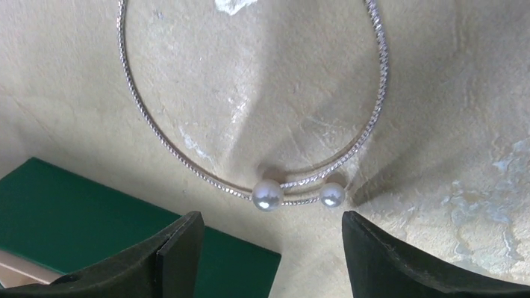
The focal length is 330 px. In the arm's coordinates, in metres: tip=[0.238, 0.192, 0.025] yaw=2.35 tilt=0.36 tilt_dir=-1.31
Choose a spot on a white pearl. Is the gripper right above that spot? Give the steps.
White pearl: at (268, 194)
Going straight down, the gripper lands at: (275, 210)
Gap right in the image: about -0.004 m
Gap up in the image: about 0.008 m
Image right, in the arm's axes = (cos(yaw), sin(yaw)) = (cos(2.35), sin(2.35)) = (-0.703, 0.711)
Image up, in the arm's axes = (-sin(yaw), cos(yaw)) = (-0.711, -0.703)
Move = gap right * image right + gap up * image up = -0.004 * (-0.703, 0.711) + 0.008 * (-0.711, -0.703) = (-0.003, -0.008) m
New position = tip + move = (0.238, 0.192) + (-0.003, -0.008) = (0.235, 0.184) m
Distance to move = sqrt((-0.003)^2 + (-0.008)^2) = 0.009 m
Lined up (within 0.02 m)? 0.009 < 0.02, so yes
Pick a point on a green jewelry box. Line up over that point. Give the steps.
Green jewelry box: at (48, 222)
Going straight down, the gripper lands at: (275, 210)
Gap right in the image: about -0.123 m
Gap up in the image: about -0.022 m
Image right, in the arm's axes = (cos(yaw), sin(yaw)) = (cos(2.35), sin(2.35)) = (-0.703, 0.711)
Image up, in the arm's axes = (-sin(yaw), cos(yaw)) = (-0.711, -0.703)
Move = gap right * image right + gap up * image up = -0.123 * (-0.703, 0.711) + (-0.022) * (-0.711, -0.703) = (0.102, -0.072) m
New position = tip + move = (0.238, 0.192) + (0.102, -0.072) = (0.340, 0.120) m
Distance to move = sqrt(0.102^2 + (-0.072)^2) = 0.125 m
Already lined up (within 0.02 m)? 0.125 >= 0.02, so no
